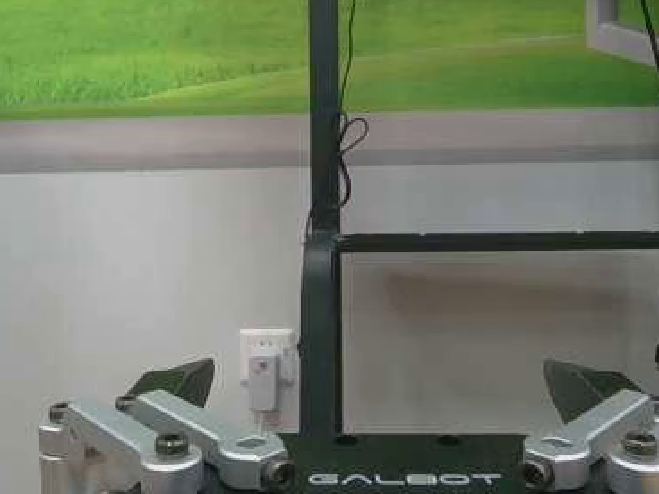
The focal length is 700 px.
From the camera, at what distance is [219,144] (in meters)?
1.096

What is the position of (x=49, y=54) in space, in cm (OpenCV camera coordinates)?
(-44.6, -30.7, 110.0)

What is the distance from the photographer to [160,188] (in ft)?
3.622

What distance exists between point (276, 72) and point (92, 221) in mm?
375

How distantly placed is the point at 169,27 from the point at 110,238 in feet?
1.139

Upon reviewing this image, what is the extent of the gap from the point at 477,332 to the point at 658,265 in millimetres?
298

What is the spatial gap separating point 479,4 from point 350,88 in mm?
240

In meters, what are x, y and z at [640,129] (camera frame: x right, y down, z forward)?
(0.483, -0.183, 1.063)

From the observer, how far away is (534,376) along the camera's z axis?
3.554 feet

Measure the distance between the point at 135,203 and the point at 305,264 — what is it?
0.367 metres

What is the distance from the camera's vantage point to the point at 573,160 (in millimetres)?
1069

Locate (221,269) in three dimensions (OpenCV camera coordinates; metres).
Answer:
(-0.170, 0.034, 1.106)

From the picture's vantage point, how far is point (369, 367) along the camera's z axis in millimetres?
1097

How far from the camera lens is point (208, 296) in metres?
1.109

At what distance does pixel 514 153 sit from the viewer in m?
1.073

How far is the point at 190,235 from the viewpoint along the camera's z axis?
1106mm

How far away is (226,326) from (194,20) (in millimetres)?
486

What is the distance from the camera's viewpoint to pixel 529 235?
79.4cm
